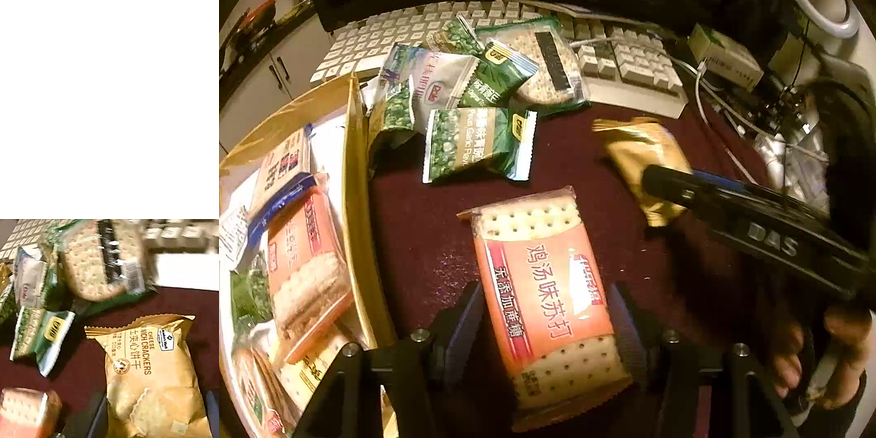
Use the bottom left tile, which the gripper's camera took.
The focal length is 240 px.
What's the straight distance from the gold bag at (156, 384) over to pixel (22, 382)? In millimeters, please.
135 millimeters.

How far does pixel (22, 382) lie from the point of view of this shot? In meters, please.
0.199 meters.

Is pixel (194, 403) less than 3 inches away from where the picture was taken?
No.

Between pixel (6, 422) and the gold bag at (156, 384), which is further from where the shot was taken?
Pixel (6, 422).

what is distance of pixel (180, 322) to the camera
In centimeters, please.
12.3 centimeters.

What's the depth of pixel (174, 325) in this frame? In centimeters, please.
12.3 centimeters.

